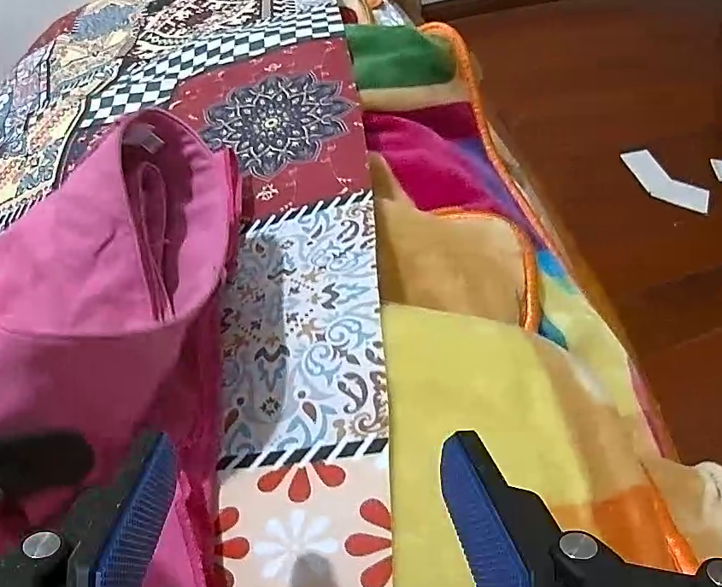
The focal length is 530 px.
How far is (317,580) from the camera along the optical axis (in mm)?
150

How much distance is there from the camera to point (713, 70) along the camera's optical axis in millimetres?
1211

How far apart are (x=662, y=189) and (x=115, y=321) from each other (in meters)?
1.10

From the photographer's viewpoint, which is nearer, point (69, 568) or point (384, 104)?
point (69, 568)

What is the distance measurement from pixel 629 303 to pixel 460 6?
1270 millimetres

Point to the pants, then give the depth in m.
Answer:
(96,294), 0.186 m

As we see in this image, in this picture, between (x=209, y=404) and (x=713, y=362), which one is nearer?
(x=209, y=404)

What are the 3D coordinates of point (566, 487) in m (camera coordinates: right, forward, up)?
(0.075, 0.169, -0.067)

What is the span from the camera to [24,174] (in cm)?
40.1

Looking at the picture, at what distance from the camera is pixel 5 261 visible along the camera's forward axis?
203mm

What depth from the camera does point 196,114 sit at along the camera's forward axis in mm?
390

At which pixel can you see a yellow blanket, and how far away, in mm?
[499,396], 199 mm

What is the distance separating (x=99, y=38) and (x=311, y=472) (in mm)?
763

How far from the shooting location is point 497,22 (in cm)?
157.1

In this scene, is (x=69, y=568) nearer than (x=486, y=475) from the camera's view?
Yes

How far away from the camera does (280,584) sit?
0.494 ft

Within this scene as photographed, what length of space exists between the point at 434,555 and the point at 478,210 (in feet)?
0.81

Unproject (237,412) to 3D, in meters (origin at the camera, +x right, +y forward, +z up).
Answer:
(-0.050, 0.210, -0.049)

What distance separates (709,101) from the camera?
1.12m
